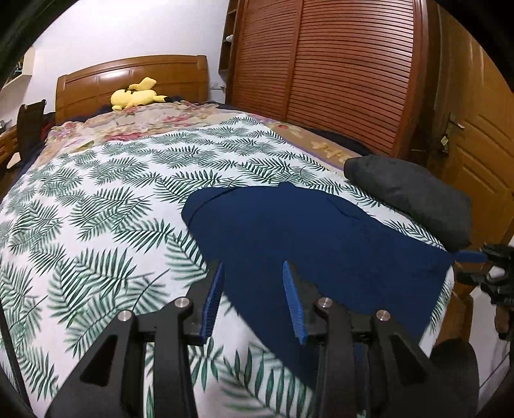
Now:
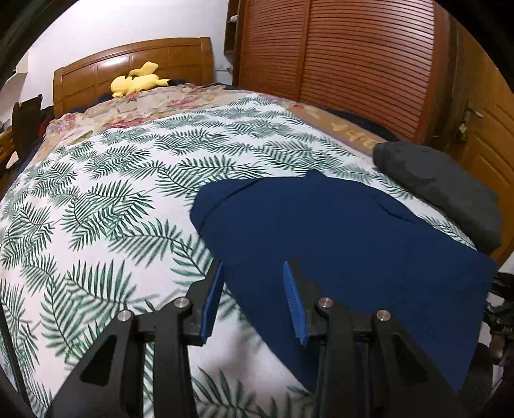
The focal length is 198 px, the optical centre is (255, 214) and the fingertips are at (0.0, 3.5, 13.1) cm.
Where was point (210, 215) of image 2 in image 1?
[196, 212]
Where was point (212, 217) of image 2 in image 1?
[199, 215]
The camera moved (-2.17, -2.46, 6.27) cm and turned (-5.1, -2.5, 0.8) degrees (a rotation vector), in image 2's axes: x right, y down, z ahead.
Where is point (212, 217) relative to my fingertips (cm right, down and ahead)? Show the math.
Same point in image 1: (199, 215)
Lens distortion: small
Without the rotation = (199, 215) rotated by (5.1, 2.5, -0.8) degrees = (208, 198)
Shift in y = 198 − 217 = -19 px
Pixels from centre = 198 − 214 = -16 px
Depth = (focal length × move down − pixels from centre × move ahead) ÷ shift = (198 × (-2.46) − (-16) × 6.27) ÷ (-19) = (-487.08 − (-100.32)) ÷ (-19) = -386.76 ÷ (-19) = 20.4 cm
Right of the camera = (x − centre x) × depth ÷ focal length = (212 − 255) × 20.4 ÷ 198 = -4.4 cm
Down from the camera = (y − centre y) × depth ÷ focal length = (217 − 214) × 20.4 ÷ 198 = 0.3 cm
Offset = (right, down, depth) − fingertips = (-4.4, 0.3, 20.4) − (0.0, 3.5, 13.1) = (-4.4, -3.2, 7.3) cm
Is that point where the fingertips would close? no
